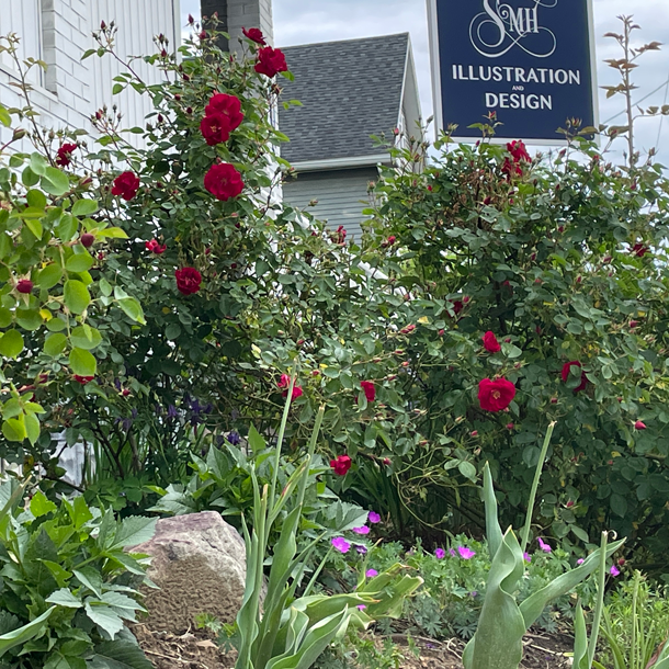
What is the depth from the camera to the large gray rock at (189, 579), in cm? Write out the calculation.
Opposite edges: (180, 515), (179, 633)
True size across the line of sight ≈ 29.2 cm
Size in the image = √((180 − 179)² + (633 − 515)²) = 118 px
Focal length ≈ 1000 px
Depth = focal length × true size / size in the image = 1000 × 29.2 / 118 = 247.5 cm
